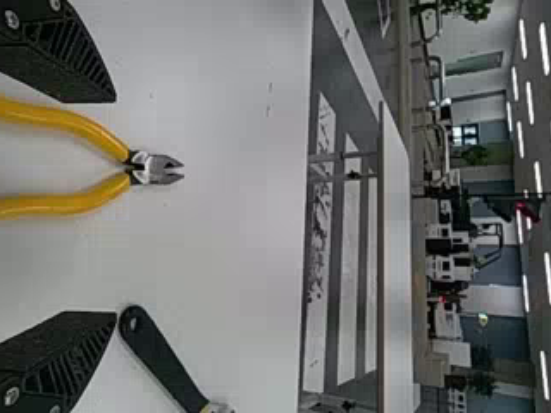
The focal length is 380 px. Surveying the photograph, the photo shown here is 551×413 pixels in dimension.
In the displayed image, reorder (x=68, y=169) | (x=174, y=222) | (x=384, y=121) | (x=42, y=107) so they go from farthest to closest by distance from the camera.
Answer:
(x=384, y=121) → (x=174, y=222) → (x=68, y=169) → (x=42, y=107)

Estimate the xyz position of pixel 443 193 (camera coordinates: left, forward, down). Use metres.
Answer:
(-3.255, 7.494, -0.253)

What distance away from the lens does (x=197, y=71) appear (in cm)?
35.9

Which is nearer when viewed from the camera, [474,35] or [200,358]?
[200,358]

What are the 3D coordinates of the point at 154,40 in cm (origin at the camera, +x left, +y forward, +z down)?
(10.3, 30.8, -14.1)

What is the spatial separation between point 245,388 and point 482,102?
13.57 metres

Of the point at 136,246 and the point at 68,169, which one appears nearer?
the point at 68,169

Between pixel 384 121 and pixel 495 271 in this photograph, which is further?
pixel 495 271

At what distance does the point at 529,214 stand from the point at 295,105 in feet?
21.51

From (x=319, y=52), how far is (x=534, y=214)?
15.479 ft

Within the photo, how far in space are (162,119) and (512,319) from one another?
13.16 meters

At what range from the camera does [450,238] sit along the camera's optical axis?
8694 mm

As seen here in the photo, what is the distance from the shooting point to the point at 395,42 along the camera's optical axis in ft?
23.22

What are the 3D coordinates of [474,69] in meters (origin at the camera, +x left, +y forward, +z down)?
(-5.875, 11.404, -4.072)

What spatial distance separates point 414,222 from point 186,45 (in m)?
6.85

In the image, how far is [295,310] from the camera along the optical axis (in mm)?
537

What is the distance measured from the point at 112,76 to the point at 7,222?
12.9 centimetres

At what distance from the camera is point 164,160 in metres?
0.30

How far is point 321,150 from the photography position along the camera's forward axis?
2946 mm

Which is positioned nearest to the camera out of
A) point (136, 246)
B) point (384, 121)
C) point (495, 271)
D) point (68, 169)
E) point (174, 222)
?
point (68, 169)

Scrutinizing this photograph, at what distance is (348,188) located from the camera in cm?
358.9

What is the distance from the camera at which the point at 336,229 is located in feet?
10.49

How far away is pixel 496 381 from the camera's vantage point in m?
10.91
